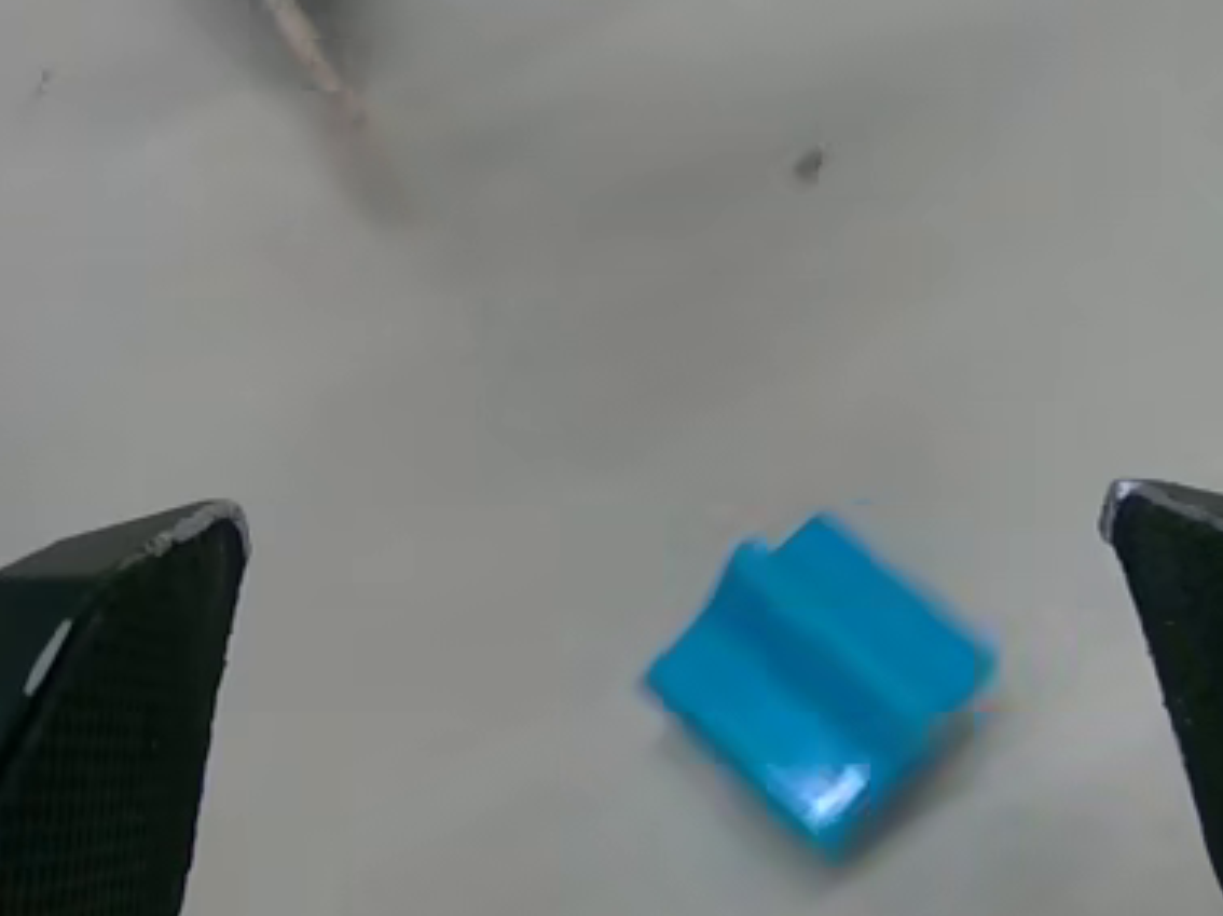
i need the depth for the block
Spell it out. fifteen centimetres
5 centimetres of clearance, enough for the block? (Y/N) Y
